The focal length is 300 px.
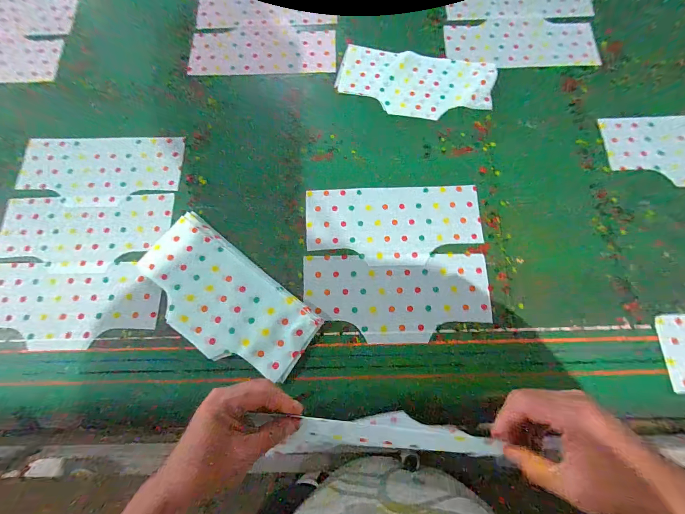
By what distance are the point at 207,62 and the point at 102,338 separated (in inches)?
21.19

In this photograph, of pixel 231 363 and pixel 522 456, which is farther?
pixel 231 363

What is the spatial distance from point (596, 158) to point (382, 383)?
21.82 inches

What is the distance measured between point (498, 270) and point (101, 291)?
0.638m

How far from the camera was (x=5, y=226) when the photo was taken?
522 millimetres

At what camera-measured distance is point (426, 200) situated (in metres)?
0.512

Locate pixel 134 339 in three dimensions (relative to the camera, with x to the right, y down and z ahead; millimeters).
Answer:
(-318, 127, 457)

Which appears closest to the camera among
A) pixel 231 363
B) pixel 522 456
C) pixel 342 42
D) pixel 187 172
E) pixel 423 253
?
pixel 522 456

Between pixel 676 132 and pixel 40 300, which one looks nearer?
pixel 40 300

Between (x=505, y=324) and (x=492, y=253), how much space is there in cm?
11.3

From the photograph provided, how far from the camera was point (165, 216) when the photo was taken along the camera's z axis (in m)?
0.509

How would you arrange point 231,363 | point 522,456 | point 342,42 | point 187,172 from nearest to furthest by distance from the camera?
point 522,456, point 231,363, point 187,172, point 342,42

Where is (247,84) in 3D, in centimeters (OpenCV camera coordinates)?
(-18.1, -32.9, 57.1)

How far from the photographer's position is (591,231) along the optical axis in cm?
48.8

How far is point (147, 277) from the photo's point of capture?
18.98 inches

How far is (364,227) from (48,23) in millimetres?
829

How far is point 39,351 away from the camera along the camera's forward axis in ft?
1.480

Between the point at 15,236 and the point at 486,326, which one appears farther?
the point at 15,236

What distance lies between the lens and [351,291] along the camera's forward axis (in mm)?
470

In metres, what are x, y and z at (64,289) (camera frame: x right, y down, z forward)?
(-0.453, 0.054, 0.486)

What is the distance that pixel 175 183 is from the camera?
20.95 inches

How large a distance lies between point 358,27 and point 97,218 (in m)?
0.627

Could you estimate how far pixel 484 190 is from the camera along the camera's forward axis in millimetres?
519
